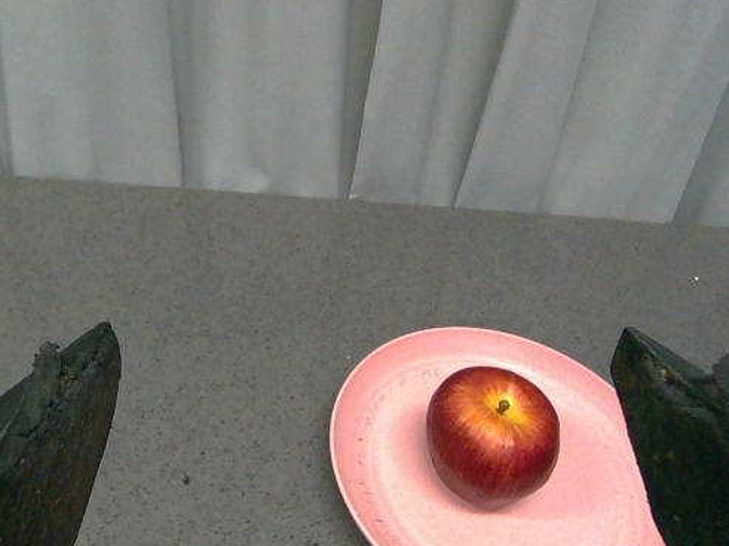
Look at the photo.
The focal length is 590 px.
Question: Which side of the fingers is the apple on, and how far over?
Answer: 10.0 centimeters right

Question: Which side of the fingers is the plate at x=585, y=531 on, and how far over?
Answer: 16.5 centimeters right

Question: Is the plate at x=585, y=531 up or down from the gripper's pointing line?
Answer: down

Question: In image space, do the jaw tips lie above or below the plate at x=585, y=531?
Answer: above

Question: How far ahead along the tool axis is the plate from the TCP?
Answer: 14.7 centimeters

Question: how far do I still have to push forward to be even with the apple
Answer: 17.0 centimeters

